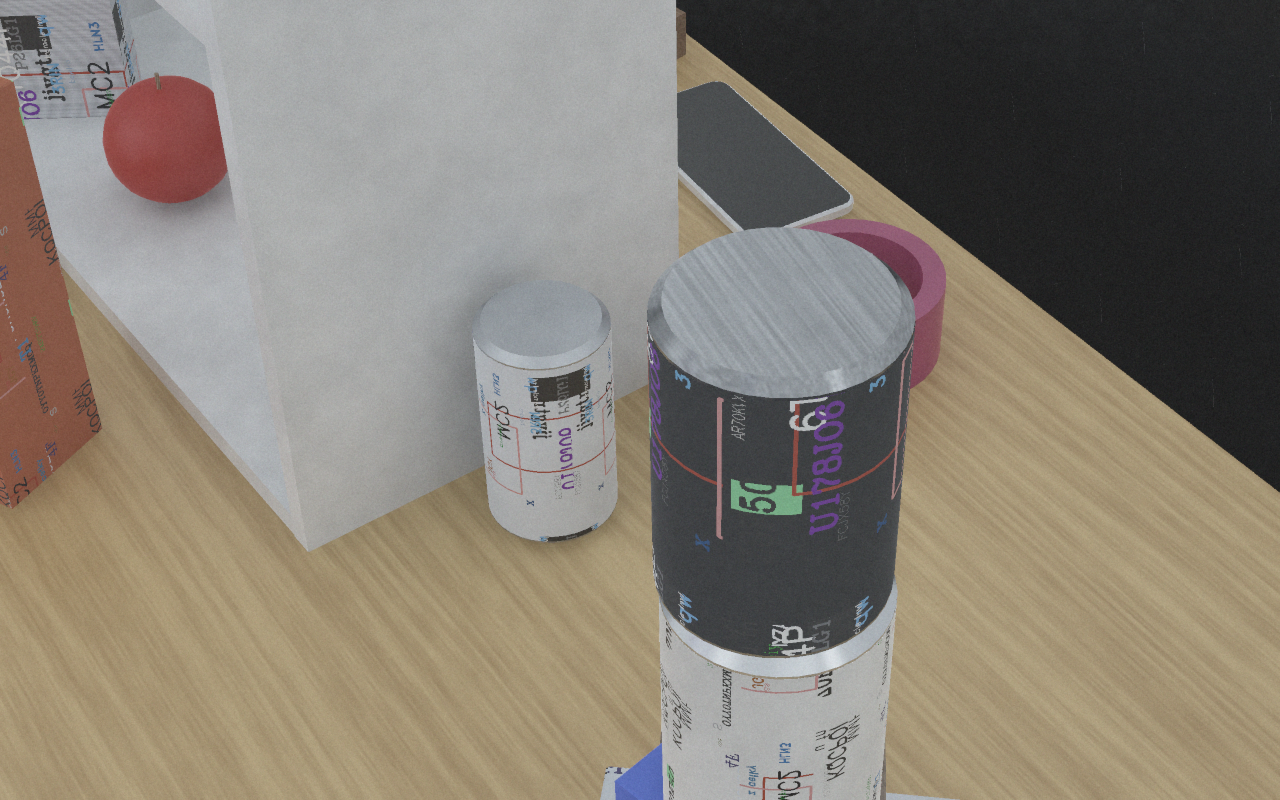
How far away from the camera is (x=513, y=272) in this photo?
103.6cm

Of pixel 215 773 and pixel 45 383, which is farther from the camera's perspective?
pixel 45 383

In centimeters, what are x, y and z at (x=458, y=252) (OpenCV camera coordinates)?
(-8.7, -7.1, 100.6)

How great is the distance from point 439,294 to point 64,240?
32.8 centimetres

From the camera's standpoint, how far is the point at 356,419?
1025 mm

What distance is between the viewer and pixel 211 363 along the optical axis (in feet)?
3.758

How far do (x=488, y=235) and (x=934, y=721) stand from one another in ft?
1.021

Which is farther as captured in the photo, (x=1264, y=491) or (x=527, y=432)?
(x=1264, y=491)

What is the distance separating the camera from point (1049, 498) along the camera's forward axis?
1.073 meters

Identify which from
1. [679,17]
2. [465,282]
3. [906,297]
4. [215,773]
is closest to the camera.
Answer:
[906,297]

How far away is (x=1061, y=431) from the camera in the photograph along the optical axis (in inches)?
43.72

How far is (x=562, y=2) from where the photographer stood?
0.961m

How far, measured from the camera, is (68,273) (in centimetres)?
123.0

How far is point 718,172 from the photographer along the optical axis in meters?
1.281

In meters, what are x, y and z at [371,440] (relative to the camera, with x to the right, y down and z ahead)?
(-0.133, 0.020, 1.039)

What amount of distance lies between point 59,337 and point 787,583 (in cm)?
58.6

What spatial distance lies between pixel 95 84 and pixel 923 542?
0.611 metres
